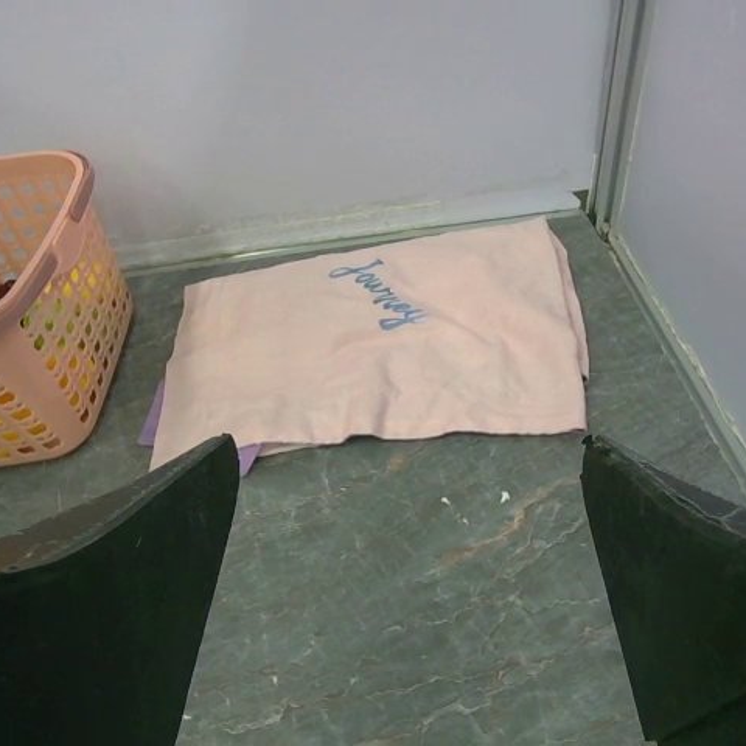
[request] How much does the wrist need to advance for the fingertips to be even with the pink cloth located at (423, 338)? Report lengths in centimetres. Answer in JSON.
[reply] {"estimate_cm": 31.9}
[request] Give me the side offset to the pink cloth located at (423, 338), measured from the fingertips. Report lengths in centimetres. Answer in JSON. Count left as positive.
[reply] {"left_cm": -1.2}
